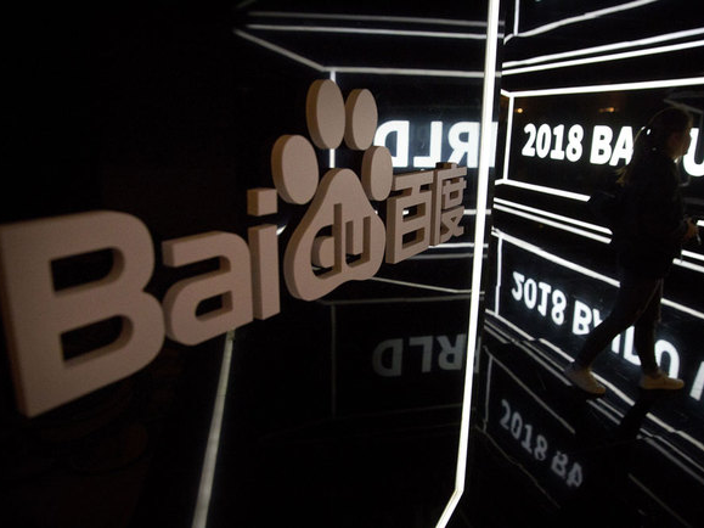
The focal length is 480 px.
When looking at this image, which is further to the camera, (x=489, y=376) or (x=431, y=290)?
(x=489, y=376)

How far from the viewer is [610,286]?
444 cm

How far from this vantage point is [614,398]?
9.38ft

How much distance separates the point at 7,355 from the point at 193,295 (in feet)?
1.08

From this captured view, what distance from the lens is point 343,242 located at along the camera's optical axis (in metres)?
1.38

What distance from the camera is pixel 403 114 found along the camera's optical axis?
5.72ft

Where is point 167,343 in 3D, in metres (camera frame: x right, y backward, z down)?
(-0.43, -1.12, 0.18)

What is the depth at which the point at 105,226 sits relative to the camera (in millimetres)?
813

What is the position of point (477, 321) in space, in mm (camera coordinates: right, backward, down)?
(479, -1831, 220)

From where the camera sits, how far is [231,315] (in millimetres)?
1083

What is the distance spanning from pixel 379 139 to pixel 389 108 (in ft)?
0.43

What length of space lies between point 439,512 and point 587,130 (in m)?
4.67

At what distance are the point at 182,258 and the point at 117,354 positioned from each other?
0.21 metres

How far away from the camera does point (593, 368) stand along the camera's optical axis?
3.26 meters

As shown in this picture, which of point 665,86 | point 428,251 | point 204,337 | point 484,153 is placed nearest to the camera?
point 204,337

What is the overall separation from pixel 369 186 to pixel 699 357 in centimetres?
305

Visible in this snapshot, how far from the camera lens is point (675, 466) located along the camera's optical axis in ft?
7.46

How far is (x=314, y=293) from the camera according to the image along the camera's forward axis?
1.31 metres

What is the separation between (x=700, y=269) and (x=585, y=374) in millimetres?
1904

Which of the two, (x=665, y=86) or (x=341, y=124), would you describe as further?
(x=665, y=86)

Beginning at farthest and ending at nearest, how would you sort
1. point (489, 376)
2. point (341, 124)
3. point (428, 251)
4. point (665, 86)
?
point (665, 86) > point (489, 376) > point (428, 251) > point (341, 124)

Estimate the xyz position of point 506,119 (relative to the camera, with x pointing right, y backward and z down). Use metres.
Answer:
(2.09, -6.46, -1.94)

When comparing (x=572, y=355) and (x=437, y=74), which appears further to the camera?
(x=572, y=355)
